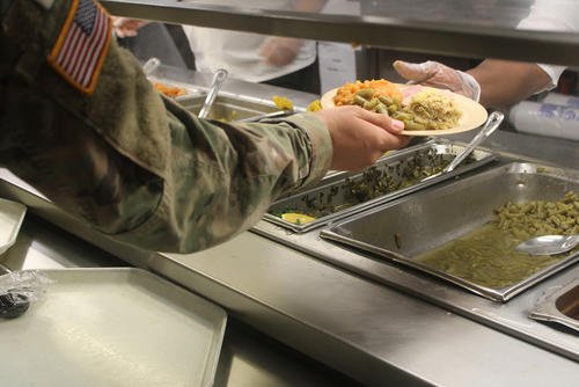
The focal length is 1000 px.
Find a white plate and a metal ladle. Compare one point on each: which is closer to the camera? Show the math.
White plate: pixel (461, 102), depth ≈ 157.7 cm
Metal ladle: pixel (473, 144), depth ≈ 179.0 cm
Compare the depths: 157.7 < 179.0
Closer to the camera: white plate
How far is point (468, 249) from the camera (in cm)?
164.0
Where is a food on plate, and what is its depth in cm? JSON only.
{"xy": [403, 103], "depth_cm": 154.6}
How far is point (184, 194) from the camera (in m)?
1.11
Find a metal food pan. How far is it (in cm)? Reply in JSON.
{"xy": [375, 176], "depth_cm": 175.3}
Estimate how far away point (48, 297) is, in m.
1.52
